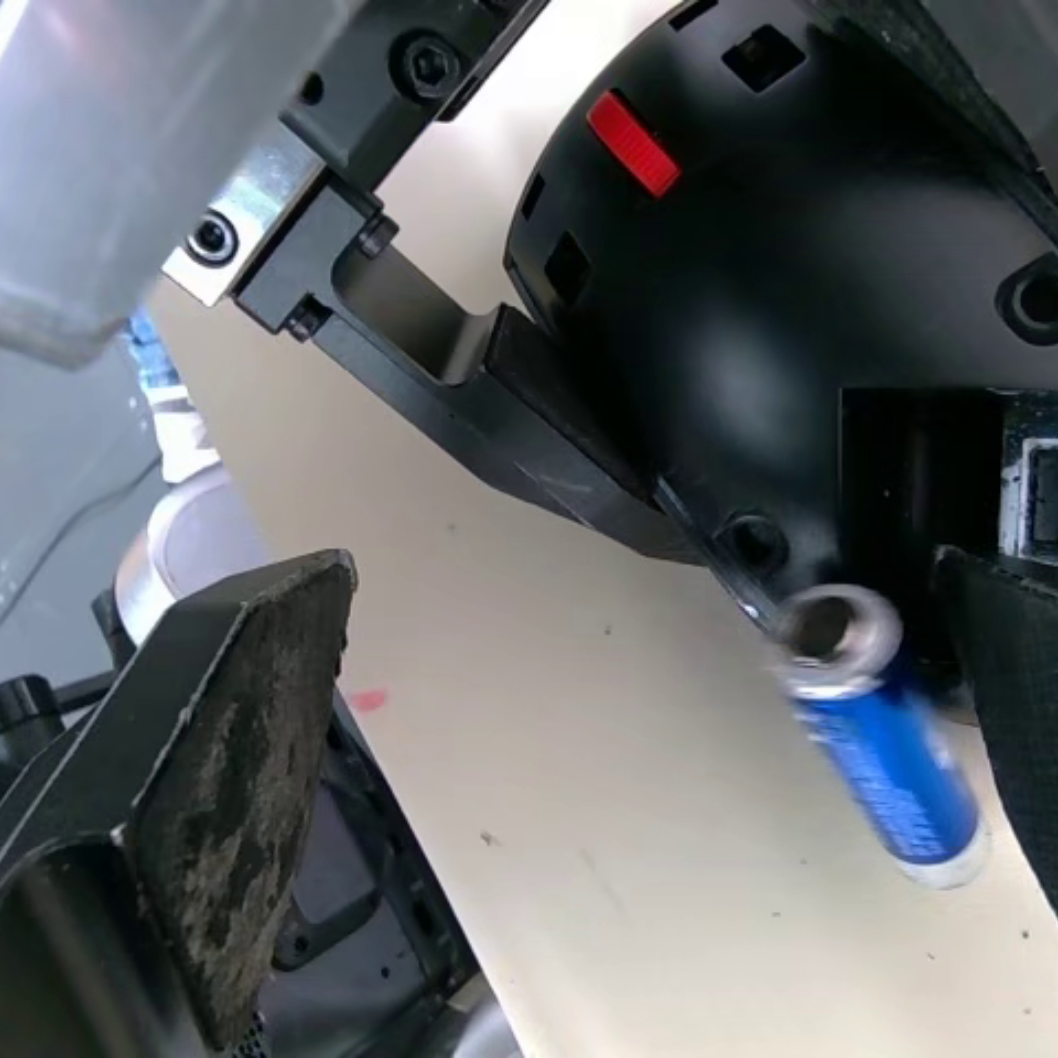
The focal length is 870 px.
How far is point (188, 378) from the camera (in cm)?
18.1
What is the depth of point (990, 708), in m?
0.09
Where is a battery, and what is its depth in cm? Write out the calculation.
Pixel: (893, 761)
Edge pixels: (812, 587), (939, 887)
Span in pixels = √((939 - 812)² + (887 - 587)²) = 326 px
Real span ≈ 3.9 cm
Depth = focal length · real span / span in pixels = 870 · 3.9 / 326 = 10.4 cm
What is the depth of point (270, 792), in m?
0.07
